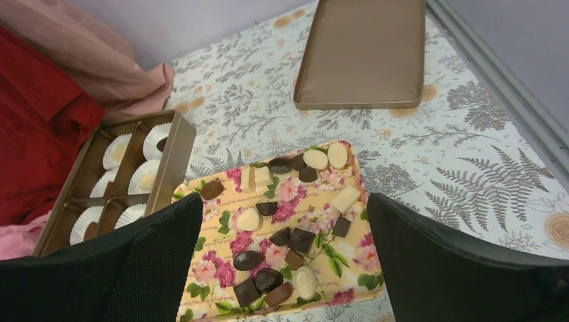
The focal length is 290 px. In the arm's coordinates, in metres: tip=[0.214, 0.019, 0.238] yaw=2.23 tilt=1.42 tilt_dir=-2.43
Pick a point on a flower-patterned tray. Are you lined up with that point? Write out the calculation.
Flower-patterned tray: at (342, 261)
Going straight down, the gripper lands at: (348, 275)
Gap right in the picture ~ -0.006 m
Gap up in the picture ~ 0.017 m
Picture right, in the arm's axes = (cos(yaw), sin(yaw)) = (cos(2.23), sin(2.23)) = (-0.612, 0.790)
Picture up, in the arm's axes = (-sin(yaw), cos(yaw)) = (-0.790, -0.612)
Move = gap right * picture right + gap up * picture up = -0.006 * (-0.612, 0.790) + 0.017 * (-0.790, -0.612) = (-0.010, -0.015) m
New position = tip + move = (0.214, 0.019) + (-0.010, -0.015) = (0.204, 0.004) m
Distance to move = sqrt((-0.010)**2 + (-0.015)**2) = 0.018 m
Lined up (within 0.02 m)? 0.018 < 0.02, so yes
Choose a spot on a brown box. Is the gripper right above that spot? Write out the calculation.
Brown box: at (360, 73)
Going straight down, the gripper lands at: (348, 275)
Gap right in the picture ~ 0.054 m
Gap up in the picture ~ 0.323 m
Picture right, in the arm's axes = (cos(yaw), sin(yaw)) = (cos(2.23), sin(2.23)) = (-0.612, 0.790)
Picture up, in the arm's axes = (-sin(yaw), cos(yaw)) = (-0.790, -0.612)
Move = gap right * picture right + gap up * picture up = 0.054 * (-0.612, 0.790) + 0.323 * (-0.790, -0.612) = (-0.288, -0.155) m
New position = tip + move = (0.214, 0.019) + (-0.288, -0.155) = (-0.074, -0.136) m
Distance to move = sqrt((-0.288)**2 + (-0.155)**2) = 0.327 m
Lined up (within 0.02 m)? 0.327 >= 0.02, so no
